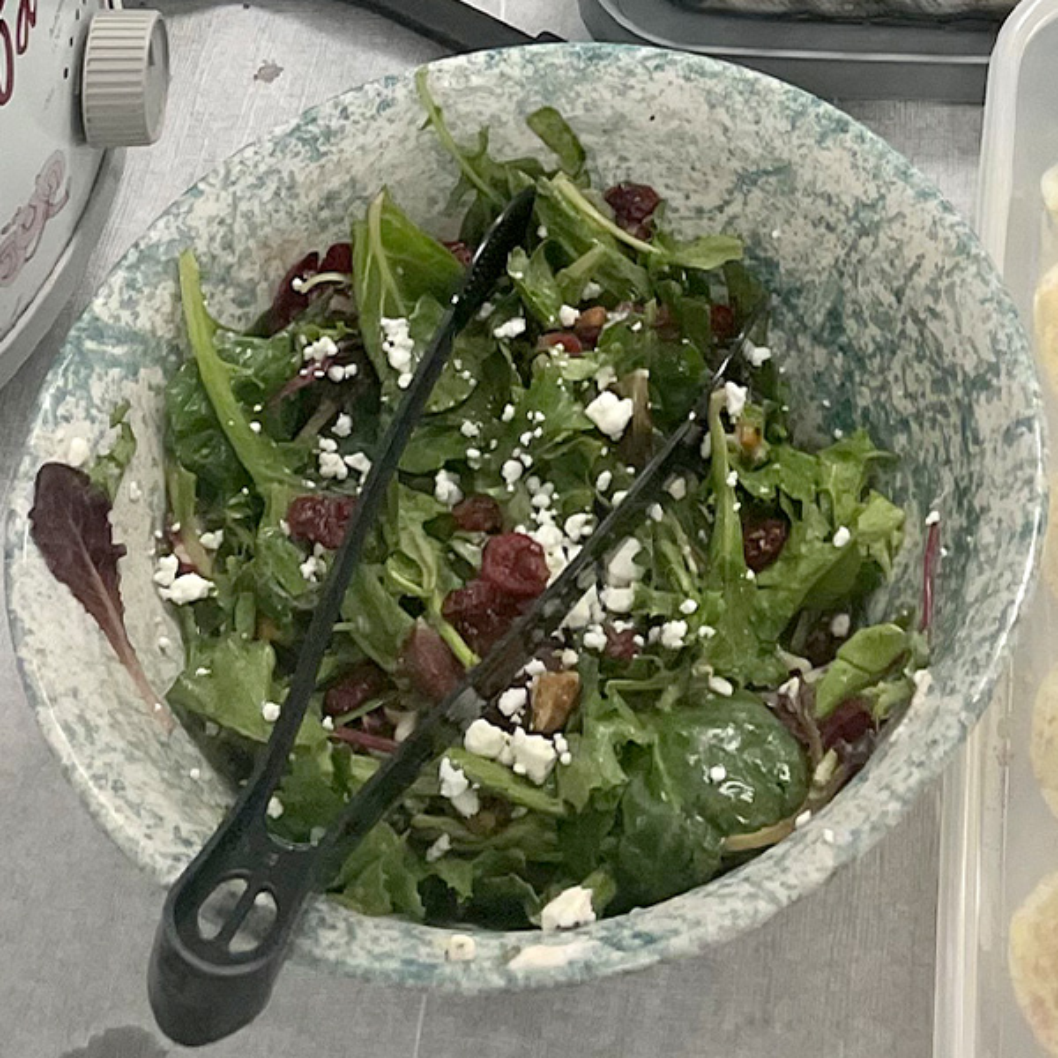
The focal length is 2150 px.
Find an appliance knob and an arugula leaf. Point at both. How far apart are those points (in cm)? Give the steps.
Appliance knob: pixel (124, 78), depth ~ 68.7 cm
Arugula leaf: pixel (230, 406), depth ~ 61.4 cm
Difference in the image plane ~ 11.8 cm
Depth difference = 68.7 - 61.4 = 7.3 cm
Distance = sqrt(difference in the image plane**2 + depth difference**2) = sqrt(11.8**2 + 7.3**2) = 13.9 cm
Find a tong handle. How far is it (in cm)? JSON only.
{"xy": [226, 937], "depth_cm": 49.6}
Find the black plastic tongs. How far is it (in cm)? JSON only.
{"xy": [290, 873], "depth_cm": 51.5}
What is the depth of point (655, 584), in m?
0.61
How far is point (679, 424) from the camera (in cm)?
63.3
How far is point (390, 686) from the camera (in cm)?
59.9
